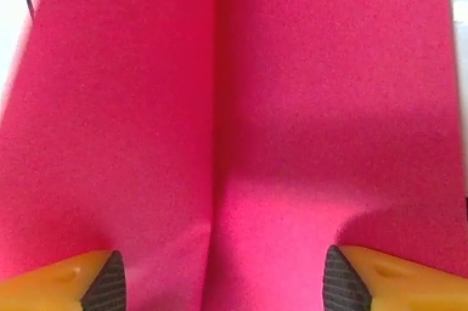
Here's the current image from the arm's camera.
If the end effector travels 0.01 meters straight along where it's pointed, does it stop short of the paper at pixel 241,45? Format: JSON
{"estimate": true}
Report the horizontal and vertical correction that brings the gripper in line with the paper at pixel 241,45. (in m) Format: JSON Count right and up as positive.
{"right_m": 0.003, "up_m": 0.038}
